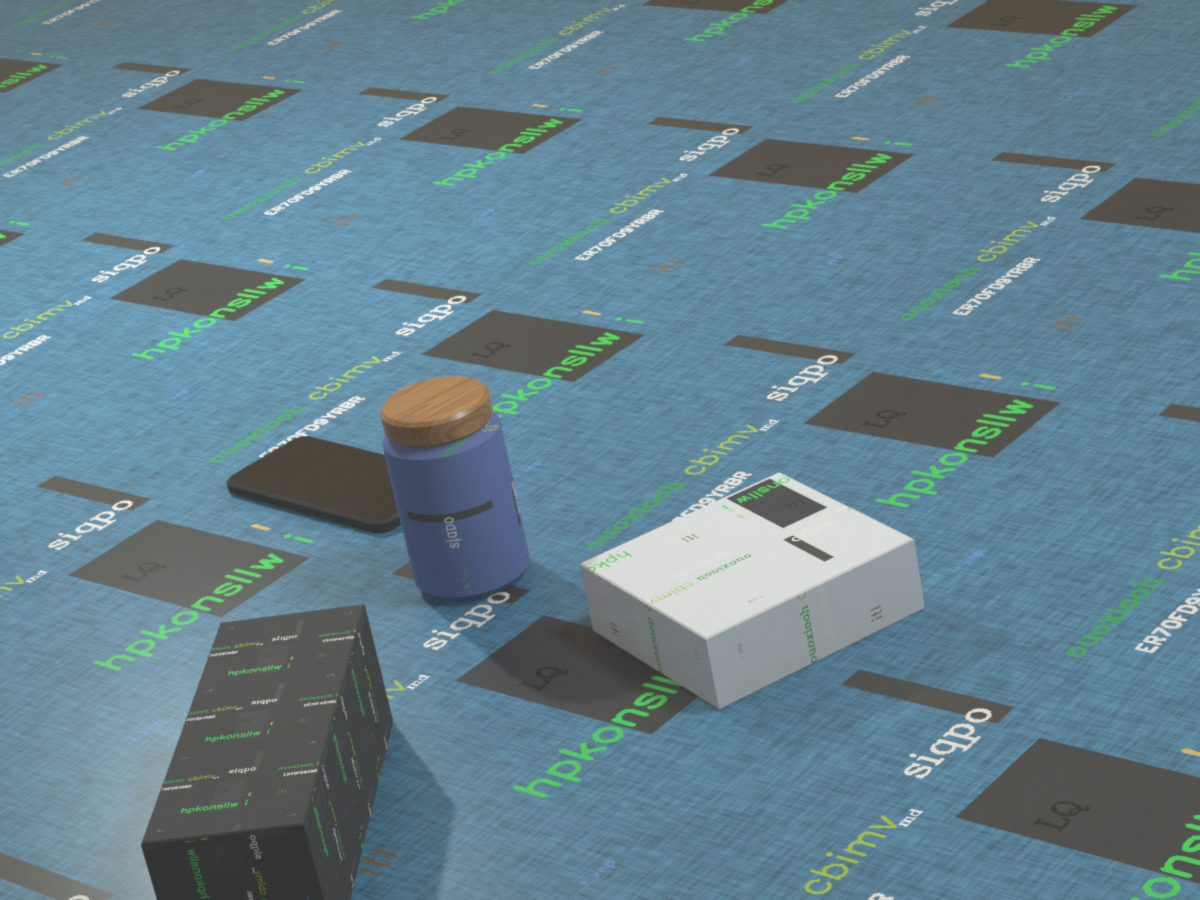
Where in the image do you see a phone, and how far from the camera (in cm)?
(323,483), 177.5 cm

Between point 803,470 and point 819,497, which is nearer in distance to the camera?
point 819,497

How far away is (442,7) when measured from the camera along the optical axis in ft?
8.682

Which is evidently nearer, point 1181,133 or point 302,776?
point 302,776

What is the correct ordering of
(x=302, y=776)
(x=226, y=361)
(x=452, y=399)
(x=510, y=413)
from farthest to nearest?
(x=226, y=361), (x=510, y=413), (x=452, y=399), (x=302, y=776)

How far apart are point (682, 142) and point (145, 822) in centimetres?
89.7

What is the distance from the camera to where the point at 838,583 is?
1.490m

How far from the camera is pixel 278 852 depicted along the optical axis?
1.320 metres

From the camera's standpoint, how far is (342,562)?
1694mm

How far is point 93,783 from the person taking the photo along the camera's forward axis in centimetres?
152.0

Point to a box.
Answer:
(274,763)

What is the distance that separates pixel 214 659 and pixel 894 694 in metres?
0.334

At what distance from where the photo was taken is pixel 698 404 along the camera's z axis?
1.799 meters

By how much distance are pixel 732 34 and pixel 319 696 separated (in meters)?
1.138

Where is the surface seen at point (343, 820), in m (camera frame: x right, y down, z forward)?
(-0.119, 0.172, 1.386)

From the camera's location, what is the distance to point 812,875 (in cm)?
133.0

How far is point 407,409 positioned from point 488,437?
0.151 feet

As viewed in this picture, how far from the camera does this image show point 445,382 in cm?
161.9

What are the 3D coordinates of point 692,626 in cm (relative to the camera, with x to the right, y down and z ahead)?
(4.6, 8.7, 146.8)
